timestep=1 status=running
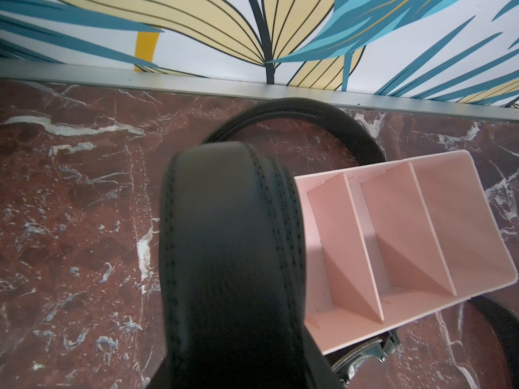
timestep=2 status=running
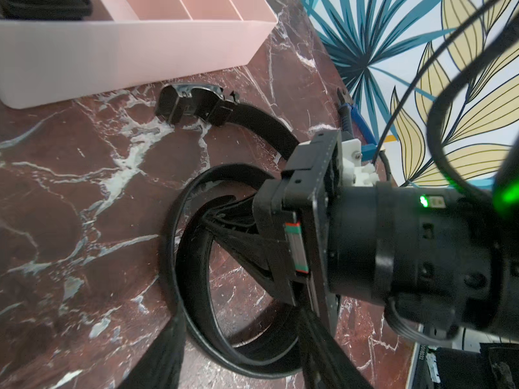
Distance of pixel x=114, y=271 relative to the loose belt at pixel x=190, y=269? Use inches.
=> That's roughly 2.2 in.
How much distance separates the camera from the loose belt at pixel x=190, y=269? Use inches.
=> The depth is 6.7 in.
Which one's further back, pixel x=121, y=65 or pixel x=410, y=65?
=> Pixel x=410, y=65.
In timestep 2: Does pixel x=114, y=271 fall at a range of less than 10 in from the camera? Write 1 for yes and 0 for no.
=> 1
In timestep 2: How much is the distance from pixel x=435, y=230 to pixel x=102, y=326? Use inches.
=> Roughly 7.7 in in a straight line.
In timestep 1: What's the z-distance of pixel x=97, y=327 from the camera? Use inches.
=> Somewhere near 6.7 in.
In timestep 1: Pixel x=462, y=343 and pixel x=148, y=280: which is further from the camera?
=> Pixel x=462, y=343 is more distant.
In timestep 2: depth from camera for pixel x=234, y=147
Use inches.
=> Maybe 10.6 in.
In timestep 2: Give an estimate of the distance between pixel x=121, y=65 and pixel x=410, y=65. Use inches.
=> 23.4 in
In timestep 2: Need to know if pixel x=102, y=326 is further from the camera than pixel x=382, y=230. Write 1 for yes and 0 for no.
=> 1
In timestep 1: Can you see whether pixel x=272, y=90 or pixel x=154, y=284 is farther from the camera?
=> Pixel x=272, y=90 is further away.
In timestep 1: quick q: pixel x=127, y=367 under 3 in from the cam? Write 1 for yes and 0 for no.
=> 0
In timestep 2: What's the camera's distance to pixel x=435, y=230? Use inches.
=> I'd say 3.6 in.
